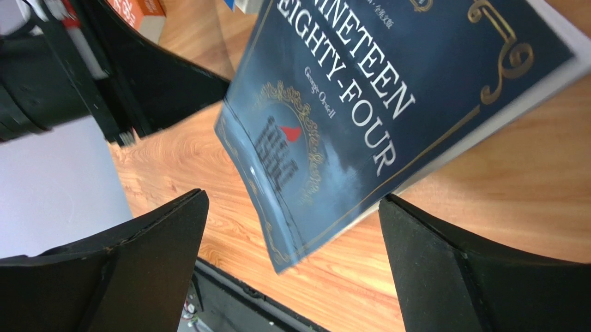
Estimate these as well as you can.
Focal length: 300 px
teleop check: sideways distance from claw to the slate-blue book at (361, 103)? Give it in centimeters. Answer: For the slate-blue book at (361, 103): 3.5 centimeters right.
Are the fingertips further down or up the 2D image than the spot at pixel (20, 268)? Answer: In the 2D image, the fingertips appear further up.
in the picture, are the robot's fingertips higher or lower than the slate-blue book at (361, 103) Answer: The robot's fingertips are lower in the picture.
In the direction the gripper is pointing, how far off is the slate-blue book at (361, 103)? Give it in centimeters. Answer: Looks like 3.6 centimeters.
